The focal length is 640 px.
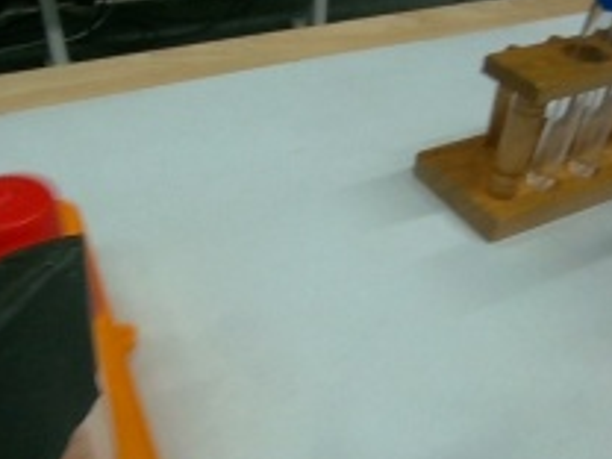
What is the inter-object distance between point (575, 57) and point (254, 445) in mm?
219

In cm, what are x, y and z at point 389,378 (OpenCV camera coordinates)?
(3.3, 5.9, 25.2)

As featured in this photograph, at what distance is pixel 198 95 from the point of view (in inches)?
16.70

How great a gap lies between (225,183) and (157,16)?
191.3 centimetres

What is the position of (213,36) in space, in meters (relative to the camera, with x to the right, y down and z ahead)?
(-0.287, -0.596, 1.996)

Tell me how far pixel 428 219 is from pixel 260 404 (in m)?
0.142

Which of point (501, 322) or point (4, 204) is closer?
point (4, 204)

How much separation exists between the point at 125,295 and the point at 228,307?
0.046 metres

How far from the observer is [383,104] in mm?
427

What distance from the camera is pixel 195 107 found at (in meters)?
0.410

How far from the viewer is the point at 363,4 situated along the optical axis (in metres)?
2.275

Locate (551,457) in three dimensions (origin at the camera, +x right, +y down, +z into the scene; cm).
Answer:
(8.9, 8.3, 22.8)

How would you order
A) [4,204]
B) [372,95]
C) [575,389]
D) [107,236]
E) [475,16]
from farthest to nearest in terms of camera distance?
1. [475,16]
2. [372,95]
3. [107,236]
4. [575,389]
5. [4,204]

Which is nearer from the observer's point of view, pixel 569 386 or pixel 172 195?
pixel 569 386

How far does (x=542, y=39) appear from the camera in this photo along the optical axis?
52.5 centimetres

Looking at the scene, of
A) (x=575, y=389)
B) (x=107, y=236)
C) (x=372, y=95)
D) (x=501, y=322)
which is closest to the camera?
(x=575, y=389)

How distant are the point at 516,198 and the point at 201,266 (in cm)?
16.2

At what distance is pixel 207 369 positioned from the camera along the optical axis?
25.1 centimetres

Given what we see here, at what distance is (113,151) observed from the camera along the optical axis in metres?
0.368

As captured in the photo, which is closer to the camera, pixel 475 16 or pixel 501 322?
pixel 501 322

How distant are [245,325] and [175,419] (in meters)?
0.052

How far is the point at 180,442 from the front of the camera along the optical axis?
22.5cm

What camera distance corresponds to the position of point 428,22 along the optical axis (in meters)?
0.595
